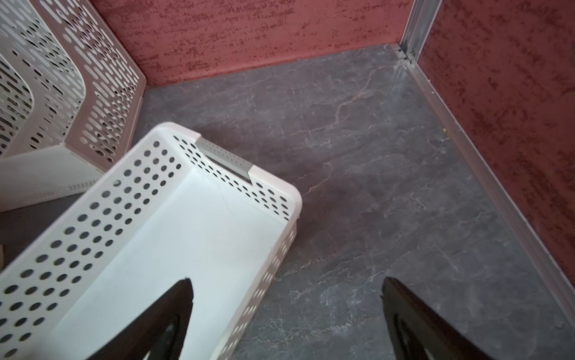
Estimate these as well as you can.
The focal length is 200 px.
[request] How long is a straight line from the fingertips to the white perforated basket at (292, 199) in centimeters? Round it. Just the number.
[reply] 9
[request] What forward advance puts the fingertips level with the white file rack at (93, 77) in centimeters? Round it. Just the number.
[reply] 28
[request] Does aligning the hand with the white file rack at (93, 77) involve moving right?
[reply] No.
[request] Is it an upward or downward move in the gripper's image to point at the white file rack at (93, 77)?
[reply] up
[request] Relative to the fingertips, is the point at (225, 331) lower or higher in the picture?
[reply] Lower.
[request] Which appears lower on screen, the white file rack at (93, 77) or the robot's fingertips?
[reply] The robot's fingertips.
